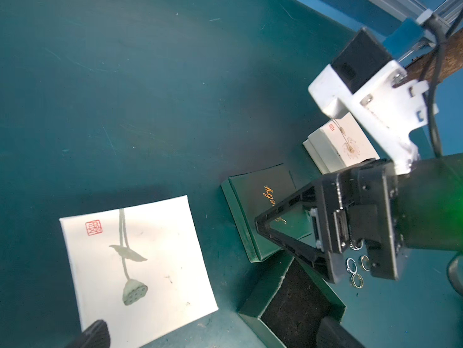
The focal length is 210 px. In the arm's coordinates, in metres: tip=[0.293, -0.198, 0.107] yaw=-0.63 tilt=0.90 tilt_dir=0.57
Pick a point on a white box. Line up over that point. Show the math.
White box: pixel (142, 286)
Going straight down, the gripper lands at: (178, 304)
Gap right in the picture ≈ -0.025 m
Gap up in the picture ≈ 0.012 m
Picture right, in the arm's axes = (cos(yaw), sin(yaw)) = (cos(-0.63), sin(-0.63)) = (0.808, -0.589)
Picture up, in the arm's axes = (-sin(yaw), cos(yaw)) = (0.589, 0.808)
Move = gap right × picture right + gap up × picture up = -0.025 × (0.808, -0.589) + 0.012 × (0.589, 0.808) = (-0.013, 0.024) m
Goal = tip + move = (0.293, -0.198) + (-0.013, 0.024) = (0.280, -0.174) m
Distance to move = √((-0.013)² + 0.024²) = 0.027 m
Lined up before moving (within 0.02 m)? 0.027 ≥ 0.02, so no
